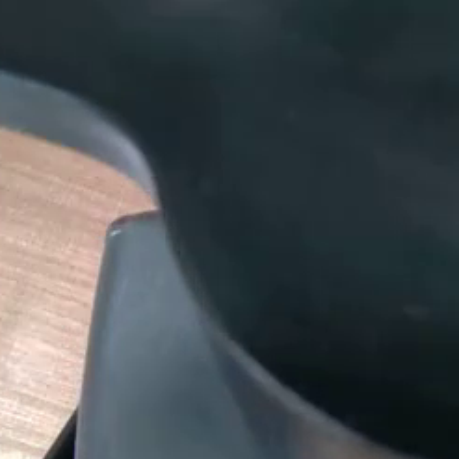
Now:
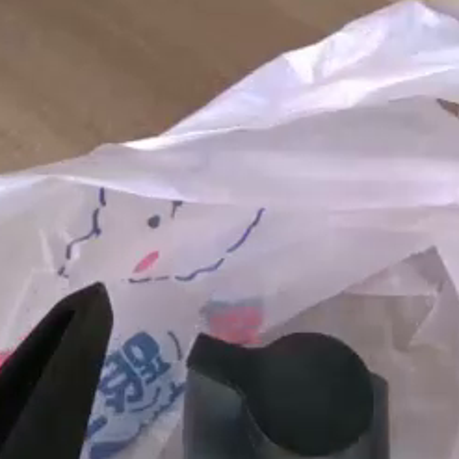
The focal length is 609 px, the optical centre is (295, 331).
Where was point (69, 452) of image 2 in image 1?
on the gripper
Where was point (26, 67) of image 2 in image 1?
out of view
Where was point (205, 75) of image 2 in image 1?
out of view
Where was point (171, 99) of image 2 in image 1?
out of view
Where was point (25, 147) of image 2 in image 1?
out of view
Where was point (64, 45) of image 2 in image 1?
out of view
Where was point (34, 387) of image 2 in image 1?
on the gripper
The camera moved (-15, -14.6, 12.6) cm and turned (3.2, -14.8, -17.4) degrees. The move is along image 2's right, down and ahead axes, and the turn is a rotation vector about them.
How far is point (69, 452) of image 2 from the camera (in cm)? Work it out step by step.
In image 1: it moves with the camera, so can't triangulate
Depth ≈ 9.7 cm
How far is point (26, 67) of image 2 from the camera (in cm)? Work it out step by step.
In image 1: out of view, so can't triangulate
Depth ≈ 33.0 cm
